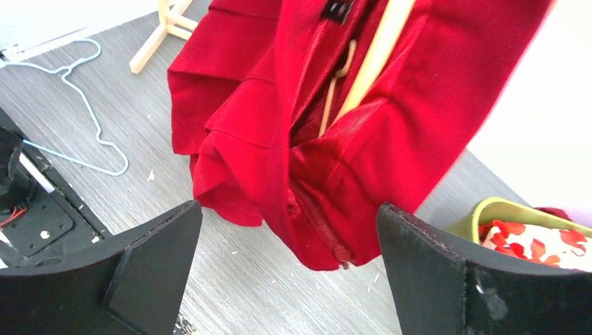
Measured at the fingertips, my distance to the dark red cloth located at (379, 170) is 5 cm.
